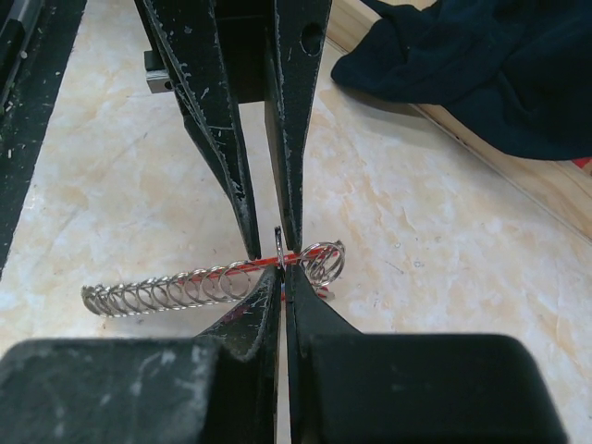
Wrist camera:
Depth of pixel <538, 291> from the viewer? I'd estimate 35.1 cm.
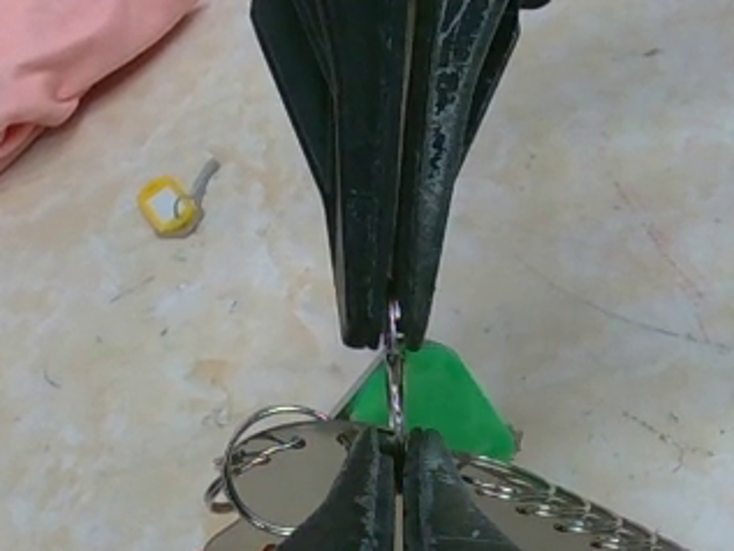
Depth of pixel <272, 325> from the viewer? I'd estimate 38.1 cm.
